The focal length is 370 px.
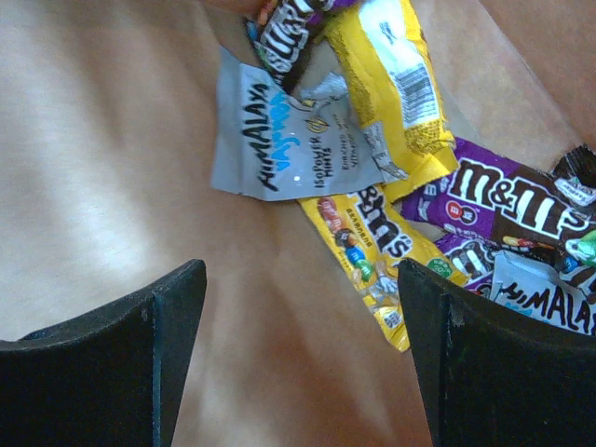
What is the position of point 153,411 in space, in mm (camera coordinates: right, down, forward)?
(-41, 50, 99)

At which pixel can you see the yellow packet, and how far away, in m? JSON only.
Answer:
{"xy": [368, 247], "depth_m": 0.245}

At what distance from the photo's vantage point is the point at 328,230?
24.2cm

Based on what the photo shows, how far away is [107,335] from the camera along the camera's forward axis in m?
0.08

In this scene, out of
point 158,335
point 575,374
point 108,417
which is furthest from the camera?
point 158,335

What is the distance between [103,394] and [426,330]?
0.09m

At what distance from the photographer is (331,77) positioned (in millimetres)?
257

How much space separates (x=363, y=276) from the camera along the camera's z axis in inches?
9.57

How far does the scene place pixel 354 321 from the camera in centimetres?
24.6

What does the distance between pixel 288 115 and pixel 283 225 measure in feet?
0.24

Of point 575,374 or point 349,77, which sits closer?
point 575,374

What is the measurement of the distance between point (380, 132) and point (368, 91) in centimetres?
2.9

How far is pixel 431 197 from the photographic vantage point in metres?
0.24

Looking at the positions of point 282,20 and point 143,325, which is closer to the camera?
point 143,325

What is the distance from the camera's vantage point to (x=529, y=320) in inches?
3.35

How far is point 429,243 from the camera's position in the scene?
0.819 ft

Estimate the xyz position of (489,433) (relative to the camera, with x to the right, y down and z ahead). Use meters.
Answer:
(0.041, 0.045, 0.080)
